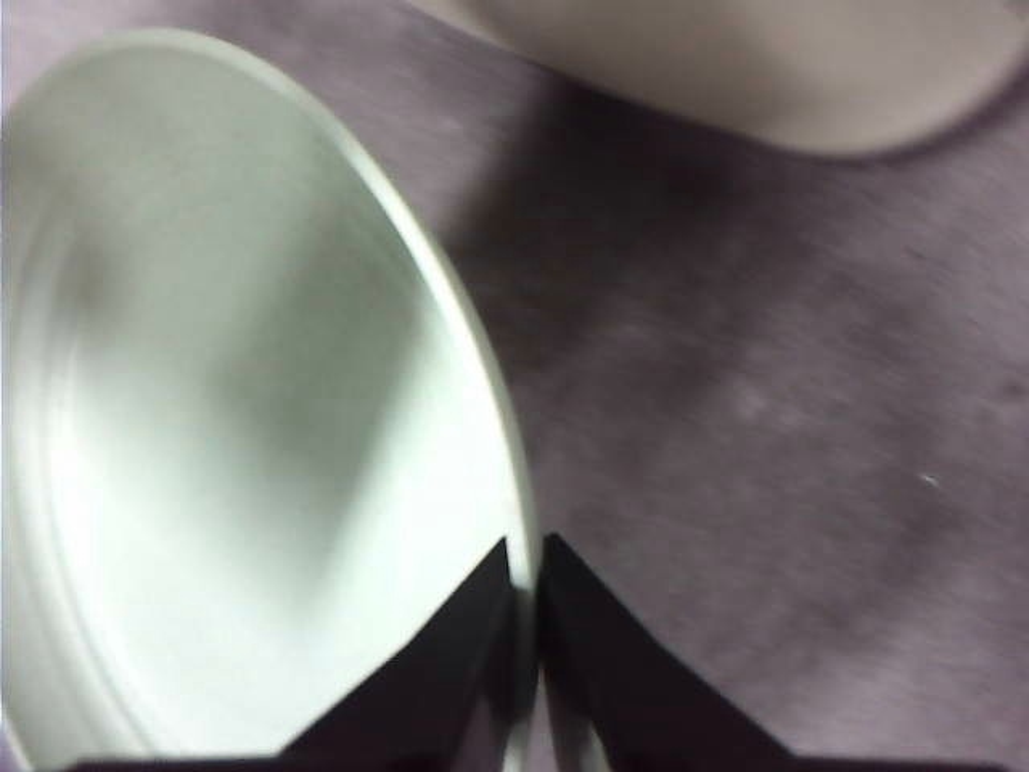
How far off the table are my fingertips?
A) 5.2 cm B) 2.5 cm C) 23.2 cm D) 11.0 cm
D) 11.0 cm

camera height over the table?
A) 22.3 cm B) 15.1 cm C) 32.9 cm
A) 22.3 cm

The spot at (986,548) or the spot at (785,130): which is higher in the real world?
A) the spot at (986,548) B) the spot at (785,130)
B) the spot at (785,130)

